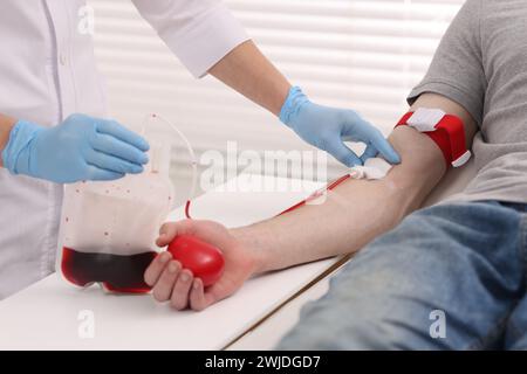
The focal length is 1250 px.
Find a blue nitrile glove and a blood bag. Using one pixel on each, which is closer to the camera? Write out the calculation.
Blue nitrile glove: pixel (334, 130), depth ~ 181.8 cm
Blood bag: pixel (117, 223), depth ~ 148.6 cm
Depths: 148.6 < 181.8
Closer: blood bag
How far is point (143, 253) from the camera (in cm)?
151.9
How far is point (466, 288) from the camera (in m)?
1.42
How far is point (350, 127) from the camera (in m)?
1.82
